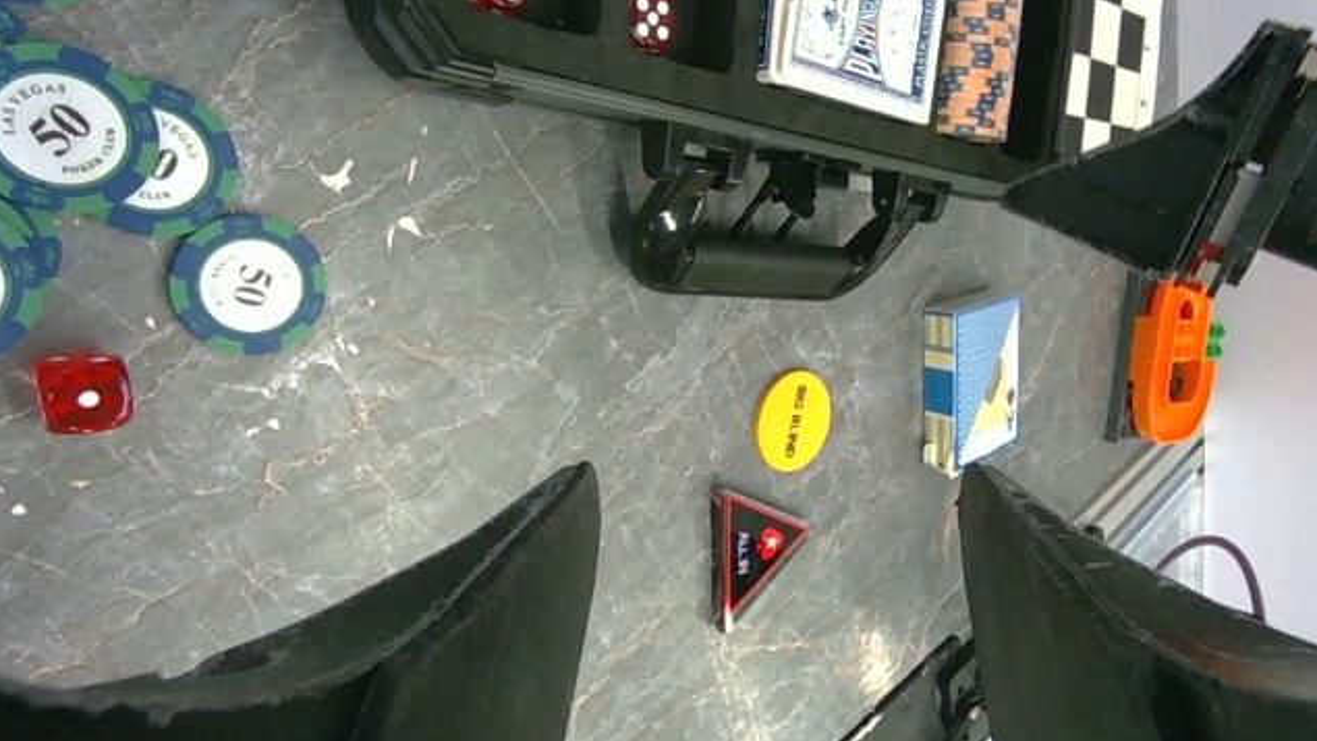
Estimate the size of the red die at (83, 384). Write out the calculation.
Actual size ~ 1.9 cm
Edge pixels: (80, 356), (89, 432)
Size in the image = sqrt((89 - 80)**2 + (432 - 356)**2) = 77 px
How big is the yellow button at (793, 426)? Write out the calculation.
Actual size ~ 4.8 cm
Edge pixels: (793, 372), (793, 472)
Size in the image = 472 - 372 = 100 px
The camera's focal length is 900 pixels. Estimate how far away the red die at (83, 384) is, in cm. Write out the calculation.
Depth = focal length * actual size / size in the image = 900 * 1.9 / 77 = 22.2 cm
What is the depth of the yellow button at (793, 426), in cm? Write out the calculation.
Depth = focal length * actual size / size in the image = 900 * 4.8 / 100 = 43.2 cm
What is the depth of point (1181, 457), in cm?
78.4
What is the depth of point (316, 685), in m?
0.060
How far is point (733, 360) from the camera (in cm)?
39.3
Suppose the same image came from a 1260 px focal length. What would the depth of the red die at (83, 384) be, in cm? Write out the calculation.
Depth = focal length * actual size / size in the image = 1260 * 1.9 / 77 = 31.1 cm
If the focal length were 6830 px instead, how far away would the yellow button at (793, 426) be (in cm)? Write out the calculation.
Depth = focal length * actual size / size in the image = 6830 * 4.8 / 100 = 327.8 cm
